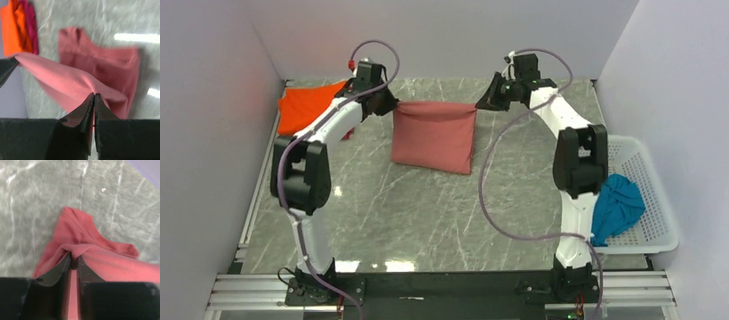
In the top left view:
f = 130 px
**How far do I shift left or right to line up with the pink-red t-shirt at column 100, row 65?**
0.006 m to the right

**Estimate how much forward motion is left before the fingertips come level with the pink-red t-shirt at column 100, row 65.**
0.120 m

